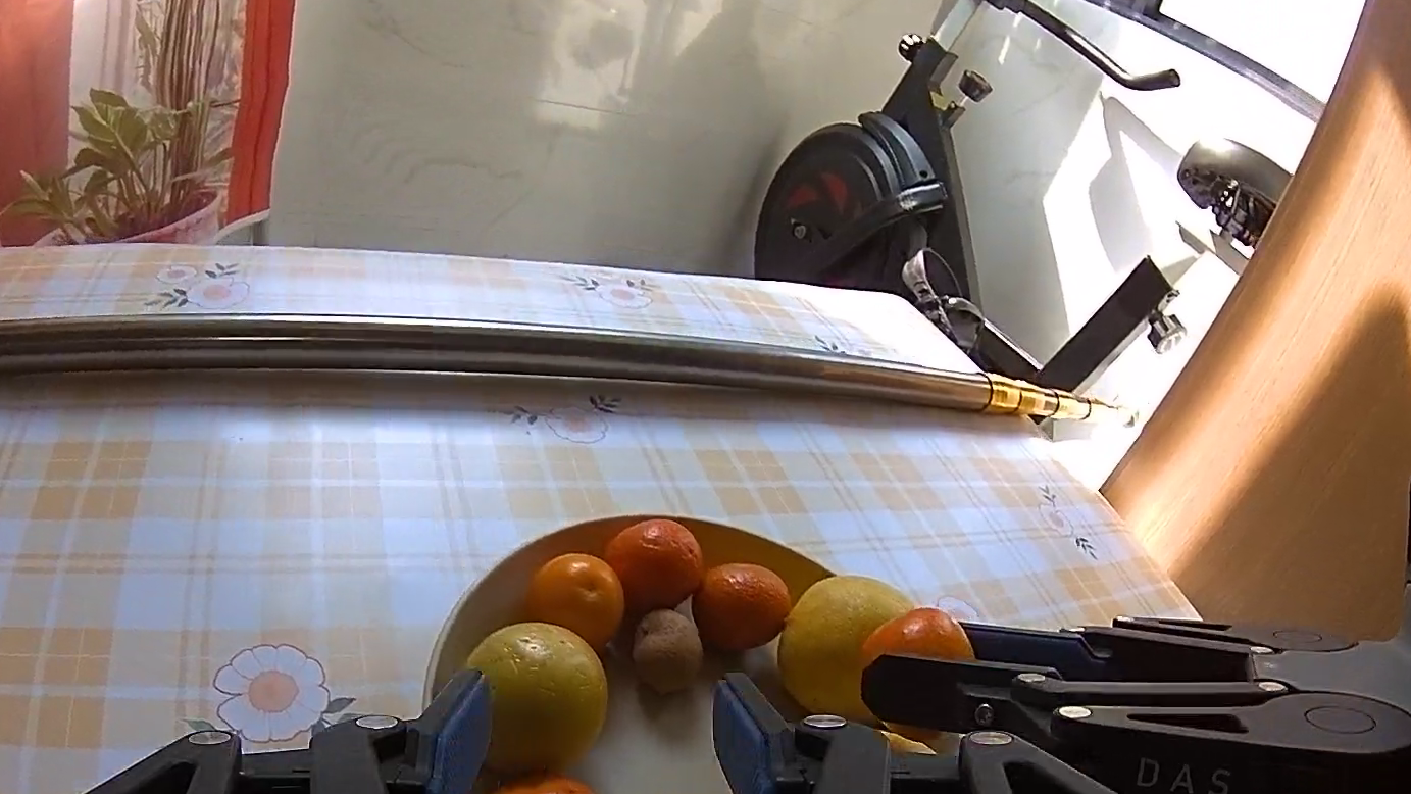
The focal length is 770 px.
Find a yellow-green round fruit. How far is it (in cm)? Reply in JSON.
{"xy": [547, 681], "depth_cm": 21.1}
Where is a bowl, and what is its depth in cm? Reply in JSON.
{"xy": [660, 787], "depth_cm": 23.9}
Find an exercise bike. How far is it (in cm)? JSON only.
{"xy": [864, 206], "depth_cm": 116.9}
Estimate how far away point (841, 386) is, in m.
0.46
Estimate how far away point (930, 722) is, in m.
0.20
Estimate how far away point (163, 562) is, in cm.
25.1
